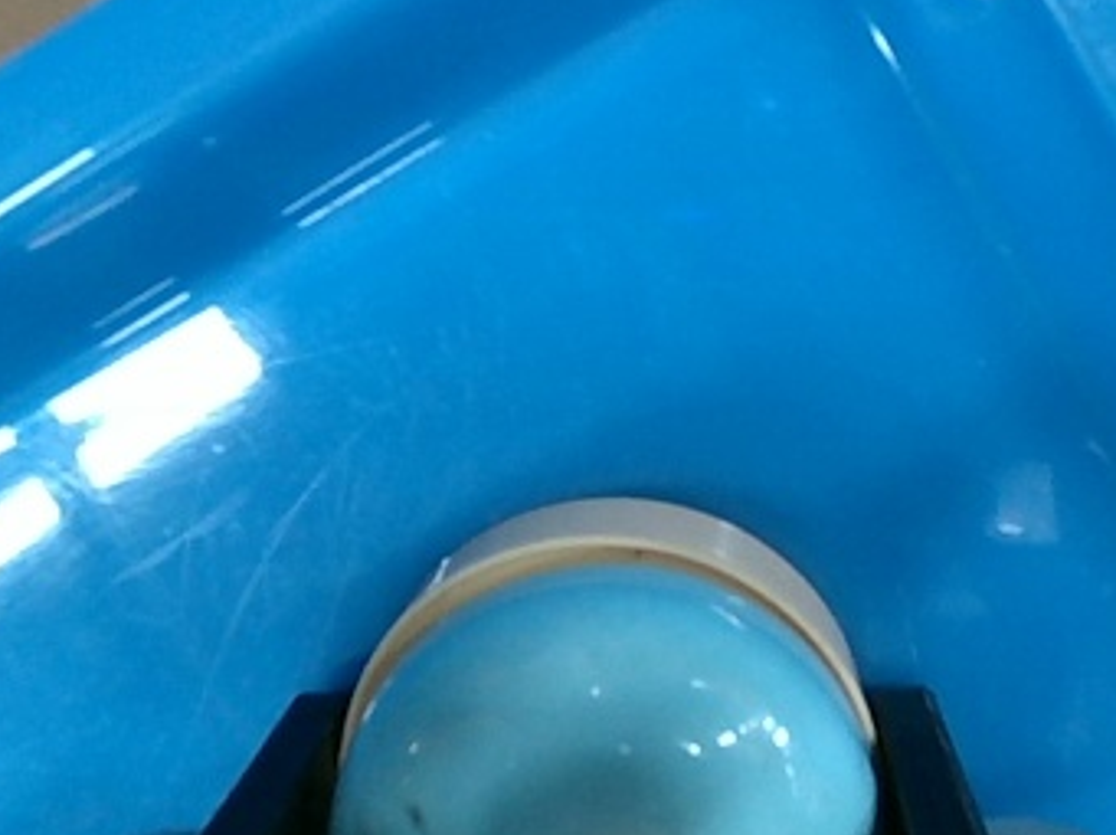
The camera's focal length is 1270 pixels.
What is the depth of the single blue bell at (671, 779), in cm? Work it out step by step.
Actual size ~ 5.4 cm
Edges: (338, 779), (875, 779)
Size in the image = 875 - 338 = 537 px
Depth = focal length * actual size / size in the image = 1270 * 5.4 / 537 = 12.8 cm
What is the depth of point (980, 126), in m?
0.139
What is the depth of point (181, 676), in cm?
15.5
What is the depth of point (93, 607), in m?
0.154
